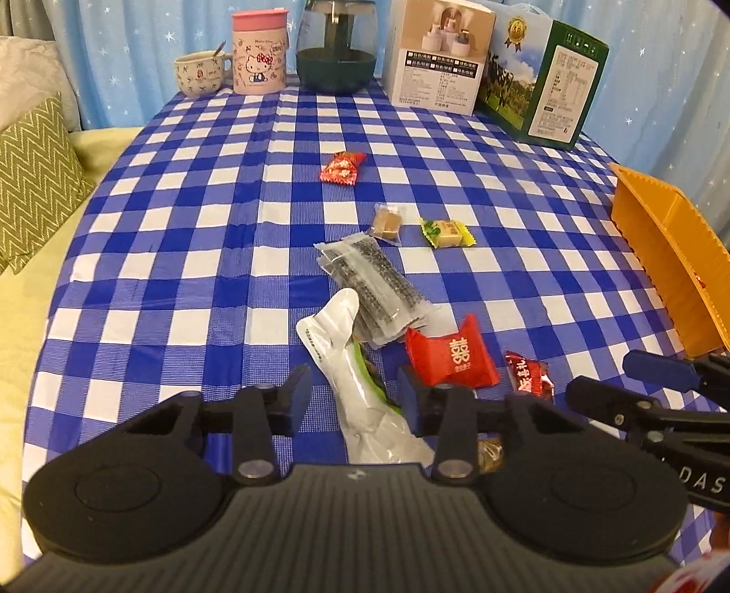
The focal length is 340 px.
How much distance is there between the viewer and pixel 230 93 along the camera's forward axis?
0.447 meters

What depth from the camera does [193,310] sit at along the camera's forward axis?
0.208 m

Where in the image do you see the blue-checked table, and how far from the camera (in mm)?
[205,274], 227 mm

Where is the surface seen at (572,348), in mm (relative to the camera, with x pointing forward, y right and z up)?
(219, 166, -46)

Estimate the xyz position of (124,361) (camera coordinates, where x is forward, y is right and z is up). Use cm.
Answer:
(17.8, -14.8, -4.7)

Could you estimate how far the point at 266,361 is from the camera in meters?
0.193

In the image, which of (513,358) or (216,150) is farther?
(216,150)

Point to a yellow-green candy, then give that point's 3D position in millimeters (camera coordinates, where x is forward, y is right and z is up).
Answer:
[447, 233], at (264, 74, 44)

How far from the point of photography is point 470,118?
1.504ft

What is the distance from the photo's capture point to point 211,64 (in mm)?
403

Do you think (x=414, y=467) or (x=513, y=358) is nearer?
(x=414, y=467)

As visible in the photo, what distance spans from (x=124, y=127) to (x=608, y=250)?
4.053 feet

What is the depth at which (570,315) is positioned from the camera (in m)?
0.238

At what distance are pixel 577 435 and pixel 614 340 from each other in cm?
23.6

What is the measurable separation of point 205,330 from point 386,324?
0.113 meters

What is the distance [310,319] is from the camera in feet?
0.627

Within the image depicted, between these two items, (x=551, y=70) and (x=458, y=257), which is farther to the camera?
(x=551, y=70)

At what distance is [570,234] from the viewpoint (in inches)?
12.10

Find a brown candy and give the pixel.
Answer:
[388, 224]

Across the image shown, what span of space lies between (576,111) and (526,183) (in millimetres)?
203

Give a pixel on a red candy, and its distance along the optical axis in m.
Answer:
[342, 168], 0.295 m
